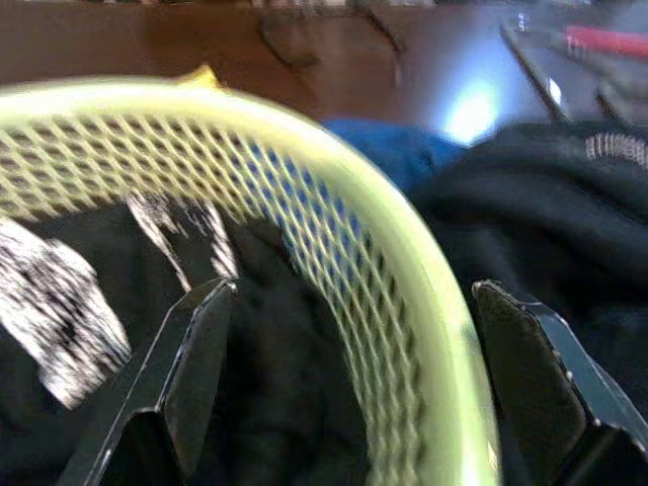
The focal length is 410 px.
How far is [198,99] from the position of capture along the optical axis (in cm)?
20.3

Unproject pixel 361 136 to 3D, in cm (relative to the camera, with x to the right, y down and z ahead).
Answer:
(2.7, -7.7, 29.9)

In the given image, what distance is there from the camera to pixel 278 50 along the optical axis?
1.376ft

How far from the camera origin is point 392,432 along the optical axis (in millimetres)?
140

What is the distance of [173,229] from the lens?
222 mm

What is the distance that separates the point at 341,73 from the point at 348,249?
274 millimetres

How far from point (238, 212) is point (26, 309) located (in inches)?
4.35

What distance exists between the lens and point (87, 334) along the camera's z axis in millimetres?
182

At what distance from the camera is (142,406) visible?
6.4 cm

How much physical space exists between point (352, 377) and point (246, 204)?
0.110m

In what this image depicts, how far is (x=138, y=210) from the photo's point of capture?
0.228 metres

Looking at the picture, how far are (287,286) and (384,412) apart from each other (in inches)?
3.29

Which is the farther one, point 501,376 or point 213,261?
point 213,261

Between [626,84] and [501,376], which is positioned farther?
[626,84]

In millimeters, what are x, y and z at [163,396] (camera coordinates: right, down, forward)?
(-26, 25, 66)

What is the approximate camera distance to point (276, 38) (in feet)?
1.425

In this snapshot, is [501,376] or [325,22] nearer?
[501,376]

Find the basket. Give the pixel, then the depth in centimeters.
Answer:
(405, 294), 13.9 centimeters
